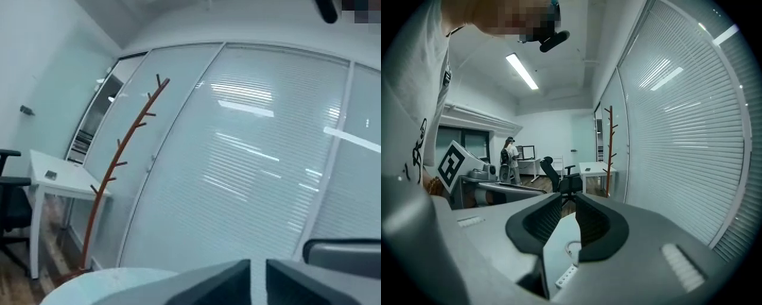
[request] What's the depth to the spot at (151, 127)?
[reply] approx. 1.37 m
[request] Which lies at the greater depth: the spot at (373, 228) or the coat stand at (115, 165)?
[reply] the coat stand at (115, 165)
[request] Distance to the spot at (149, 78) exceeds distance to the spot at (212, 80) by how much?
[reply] approx. 0.46 m
